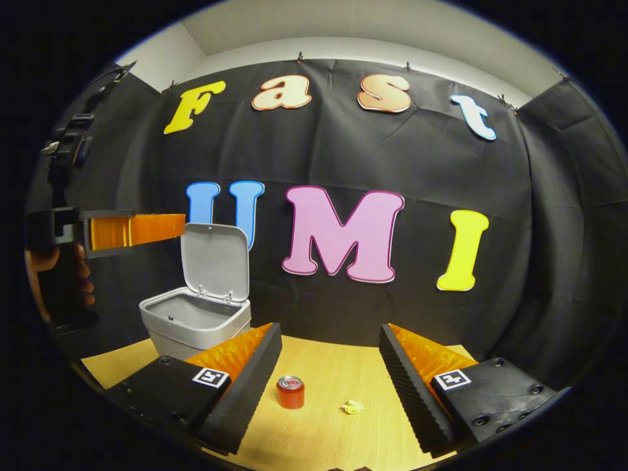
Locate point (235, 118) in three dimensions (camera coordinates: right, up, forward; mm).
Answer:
(-309, 516, 649)

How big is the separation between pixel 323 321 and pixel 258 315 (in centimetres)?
25.3

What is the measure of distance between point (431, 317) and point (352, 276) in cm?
34.4

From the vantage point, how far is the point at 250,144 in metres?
0.668

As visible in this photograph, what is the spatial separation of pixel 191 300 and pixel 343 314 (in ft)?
1.574

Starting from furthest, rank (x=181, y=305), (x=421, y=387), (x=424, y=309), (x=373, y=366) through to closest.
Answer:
(x=424, y=309), (x=373, y=366), (x=181, y=305), (x=421, y=387)

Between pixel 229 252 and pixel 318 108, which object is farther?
pixel 318 108

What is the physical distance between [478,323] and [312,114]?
1.110 m

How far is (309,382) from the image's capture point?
1.452 ft

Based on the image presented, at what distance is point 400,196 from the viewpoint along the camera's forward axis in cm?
59.2

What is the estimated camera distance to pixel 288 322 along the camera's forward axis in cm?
70.5

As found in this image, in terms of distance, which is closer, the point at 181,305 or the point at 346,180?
the point at 181,305

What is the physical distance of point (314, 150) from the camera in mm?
639

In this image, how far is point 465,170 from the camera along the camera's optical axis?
56.5cm

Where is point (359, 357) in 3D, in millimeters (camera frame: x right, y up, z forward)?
(150, -474, 589)

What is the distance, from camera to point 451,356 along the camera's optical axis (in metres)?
0.077

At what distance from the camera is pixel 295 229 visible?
2.109ft

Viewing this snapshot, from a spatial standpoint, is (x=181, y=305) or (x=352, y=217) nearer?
(x=181, y=305)

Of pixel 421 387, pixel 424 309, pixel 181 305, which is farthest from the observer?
pixel 424 309

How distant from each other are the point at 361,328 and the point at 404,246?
35.2 centimetres

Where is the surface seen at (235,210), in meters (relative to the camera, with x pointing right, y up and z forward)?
(-0.267, 0.097, 0.666)

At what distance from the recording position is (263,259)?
2.209 feet

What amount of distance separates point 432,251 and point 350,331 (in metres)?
0.420
